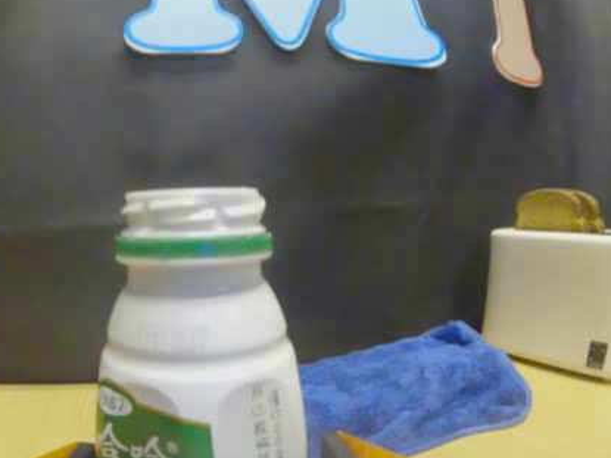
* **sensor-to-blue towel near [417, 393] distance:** 36.4 cm
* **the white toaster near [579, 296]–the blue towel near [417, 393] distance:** 21.3 cm
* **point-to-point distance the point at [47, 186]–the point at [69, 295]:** 11.9 cm
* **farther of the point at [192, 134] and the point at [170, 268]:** the point at [192, 134]
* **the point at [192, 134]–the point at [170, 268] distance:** 35.0 cm
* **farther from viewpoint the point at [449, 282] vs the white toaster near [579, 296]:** the point at [449, 282]
